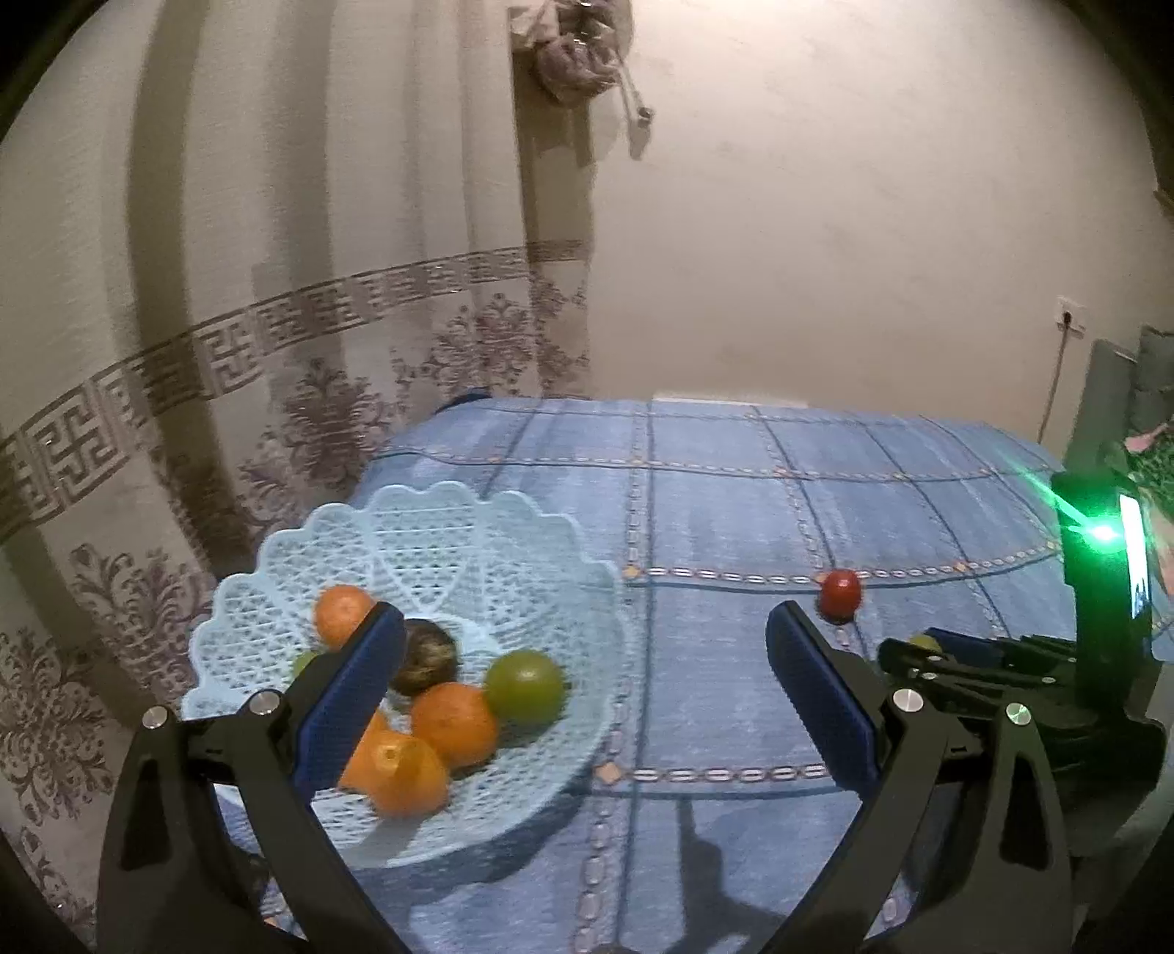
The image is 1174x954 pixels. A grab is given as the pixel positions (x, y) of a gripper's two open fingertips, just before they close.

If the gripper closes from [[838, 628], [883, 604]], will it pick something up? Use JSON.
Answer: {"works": false, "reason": "slips"}

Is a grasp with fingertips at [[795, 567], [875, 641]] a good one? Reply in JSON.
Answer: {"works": true}

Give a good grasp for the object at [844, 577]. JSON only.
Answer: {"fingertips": [[804, 583], [873, 617]]}

